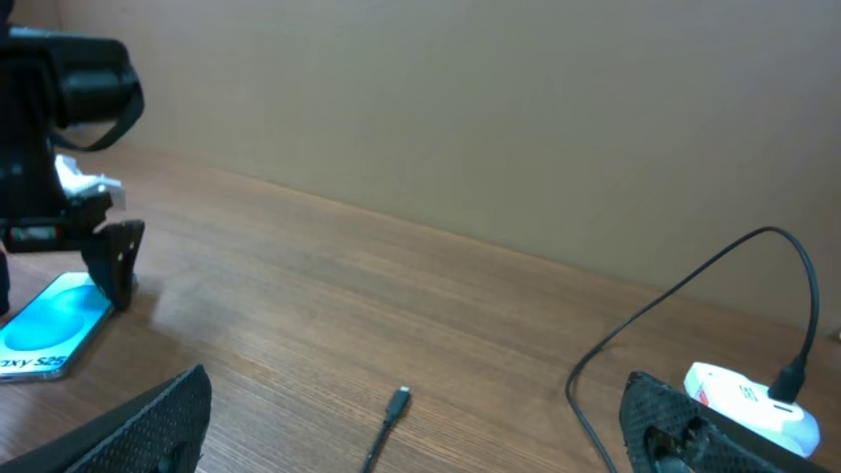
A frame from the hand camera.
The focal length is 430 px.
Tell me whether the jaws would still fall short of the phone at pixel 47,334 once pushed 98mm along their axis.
yes
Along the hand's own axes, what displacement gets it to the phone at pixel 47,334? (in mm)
left by 303, down by 146, forward by 206
